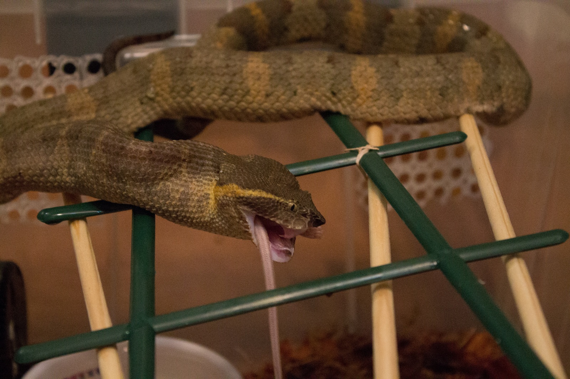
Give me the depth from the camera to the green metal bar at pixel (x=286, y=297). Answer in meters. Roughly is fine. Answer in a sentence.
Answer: The green metal bar at pixel (x=286, y=297) sits 0.27 m from the camera.
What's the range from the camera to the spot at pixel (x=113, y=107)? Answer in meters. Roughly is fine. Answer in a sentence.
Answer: The distance from the camera to the spot at pixel (x=113, y=107) is 0.38 m.
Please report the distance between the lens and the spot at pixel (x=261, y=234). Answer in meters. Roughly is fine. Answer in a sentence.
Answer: Measured from the camera, the spot at pixel (x=261, y=234) is 0.31 m away.
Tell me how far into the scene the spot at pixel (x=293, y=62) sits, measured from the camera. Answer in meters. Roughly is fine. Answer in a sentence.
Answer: Along the camera's viewing axis, the spot at pixel (x=293, y=62) is 0.38 m out.
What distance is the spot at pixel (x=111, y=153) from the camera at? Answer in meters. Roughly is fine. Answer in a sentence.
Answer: The z-distance from the camera to the spot at pixel (x=111, y=153) is 0.32 m.
